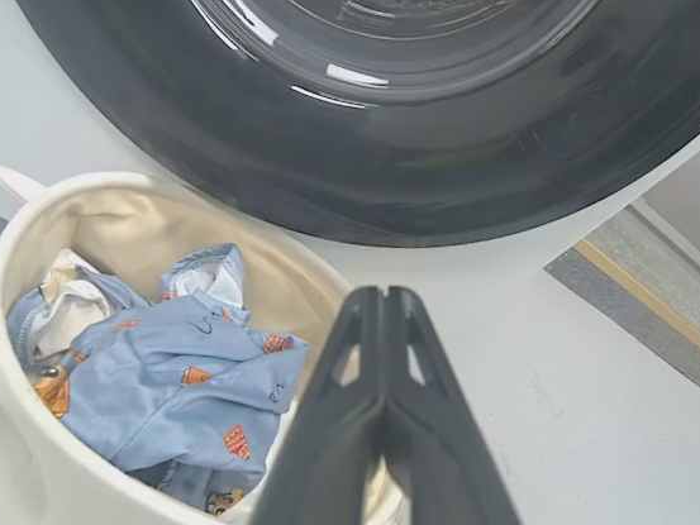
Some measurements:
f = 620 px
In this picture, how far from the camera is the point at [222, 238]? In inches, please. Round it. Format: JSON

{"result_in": 20}

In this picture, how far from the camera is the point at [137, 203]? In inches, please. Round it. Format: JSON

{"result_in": 19}

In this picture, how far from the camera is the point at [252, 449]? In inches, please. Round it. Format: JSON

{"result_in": 15}

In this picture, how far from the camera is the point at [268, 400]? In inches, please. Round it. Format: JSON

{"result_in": 16}

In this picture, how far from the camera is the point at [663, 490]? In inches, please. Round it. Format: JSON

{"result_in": 42}

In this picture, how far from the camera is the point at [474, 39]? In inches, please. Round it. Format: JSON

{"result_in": 16}

